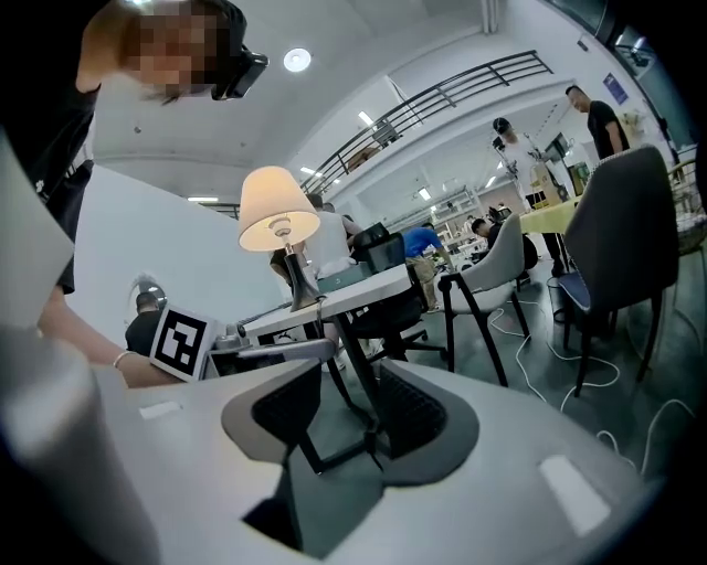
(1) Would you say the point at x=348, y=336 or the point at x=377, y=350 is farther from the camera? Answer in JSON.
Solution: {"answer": "point at x=377, y=350"}
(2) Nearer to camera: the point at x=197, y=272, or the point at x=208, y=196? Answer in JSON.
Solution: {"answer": "point at x=197, y=272"}
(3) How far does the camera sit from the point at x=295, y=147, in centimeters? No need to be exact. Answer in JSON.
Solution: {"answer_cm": 409}
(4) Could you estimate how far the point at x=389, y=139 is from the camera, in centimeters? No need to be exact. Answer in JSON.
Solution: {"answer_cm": 278}
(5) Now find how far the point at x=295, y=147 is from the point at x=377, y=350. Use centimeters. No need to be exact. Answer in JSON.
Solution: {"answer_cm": 561}
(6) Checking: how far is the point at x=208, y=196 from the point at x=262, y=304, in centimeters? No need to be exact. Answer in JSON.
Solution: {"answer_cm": 608}
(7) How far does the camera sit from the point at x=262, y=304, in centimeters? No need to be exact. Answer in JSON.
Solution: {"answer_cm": 207}
